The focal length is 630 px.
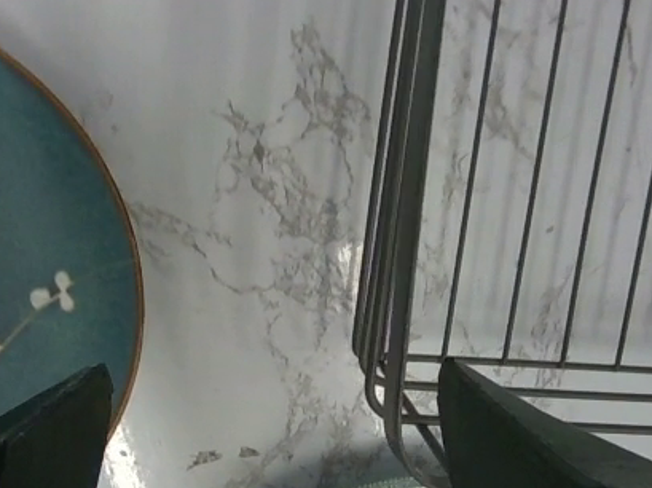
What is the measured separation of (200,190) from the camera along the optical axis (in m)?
0.263

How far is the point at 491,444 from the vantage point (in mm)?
111

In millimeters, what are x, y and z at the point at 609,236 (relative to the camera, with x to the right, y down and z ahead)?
(140, -3, 320)

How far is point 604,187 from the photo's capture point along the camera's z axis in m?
0.317

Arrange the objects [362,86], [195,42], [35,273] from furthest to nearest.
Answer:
[362,86]
[195,42]
[35,273]

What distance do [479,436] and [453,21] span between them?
21.7 cm

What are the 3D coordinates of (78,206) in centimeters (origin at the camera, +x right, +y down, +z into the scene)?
(-9.2, -1.4, 22.9)

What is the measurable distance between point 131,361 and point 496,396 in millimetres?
158

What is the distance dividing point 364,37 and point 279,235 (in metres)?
0.091

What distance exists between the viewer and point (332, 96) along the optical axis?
0.902ft

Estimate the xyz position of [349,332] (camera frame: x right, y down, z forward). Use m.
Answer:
(0.011, 0.041, 0.288)

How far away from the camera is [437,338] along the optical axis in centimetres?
30.0

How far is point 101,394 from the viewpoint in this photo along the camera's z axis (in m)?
0.135

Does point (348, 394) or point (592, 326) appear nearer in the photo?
point (348, 394)

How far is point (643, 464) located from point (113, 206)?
0.622ft

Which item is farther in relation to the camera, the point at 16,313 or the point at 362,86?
the point at 362,86

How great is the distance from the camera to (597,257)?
32.0 centimetres

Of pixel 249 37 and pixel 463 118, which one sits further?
pixel 463 118

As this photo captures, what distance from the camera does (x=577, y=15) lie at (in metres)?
0.303

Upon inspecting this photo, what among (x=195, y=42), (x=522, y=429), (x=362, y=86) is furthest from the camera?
(x=362, y=86)

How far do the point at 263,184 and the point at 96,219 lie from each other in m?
0.074

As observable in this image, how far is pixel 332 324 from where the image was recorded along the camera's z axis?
28.5cm

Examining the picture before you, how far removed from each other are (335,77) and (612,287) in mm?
175
